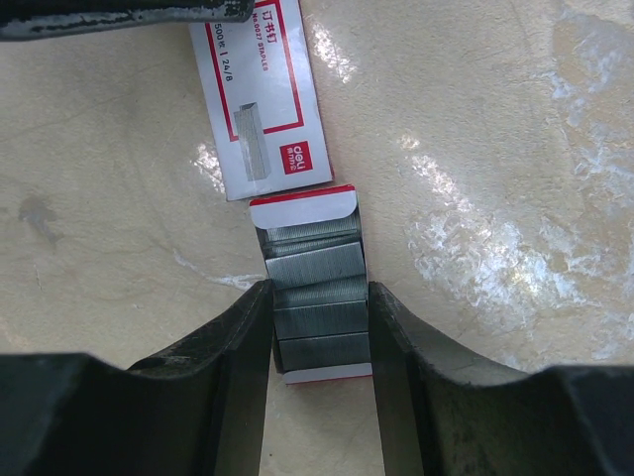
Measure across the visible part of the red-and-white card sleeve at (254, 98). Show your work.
Physical size ≈ 3.9 cm
Edge pixels: (207, 108), (314, 87)
Size in the image = √((314 − 207)² + (108 − 87)²) = 109 px
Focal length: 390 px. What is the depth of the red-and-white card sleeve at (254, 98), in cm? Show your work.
Distance from the camera = focal length × physical size / size in the image = 390 × 3.9 / 109 = 14.0 cm
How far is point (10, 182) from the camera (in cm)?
15.8
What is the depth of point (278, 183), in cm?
13.8
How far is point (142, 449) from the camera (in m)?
0.05
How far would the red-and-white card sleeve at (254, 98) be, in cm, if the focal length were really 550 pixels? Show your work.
Distance from the camera = focal length × physical size / size in the image = 550 × 3.9 / 109 = 19.7 cm
